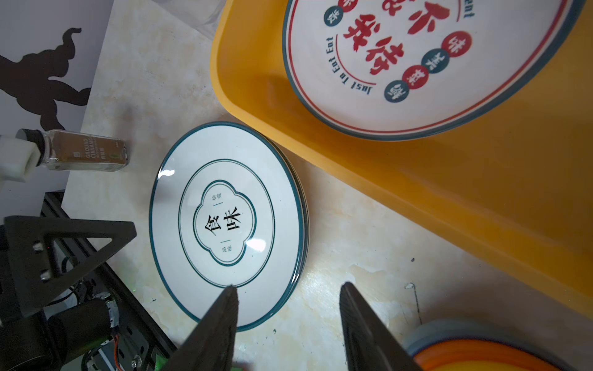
Measured against the yellow-orange plastic bin located at <493, 183>, the white plate located at <229, 222> falls to the left in the image.
Pushing the white plate located at <229, 222> to the yellow-orange plastic bin located at <493, 183> moves it, in depth from the camera, closer
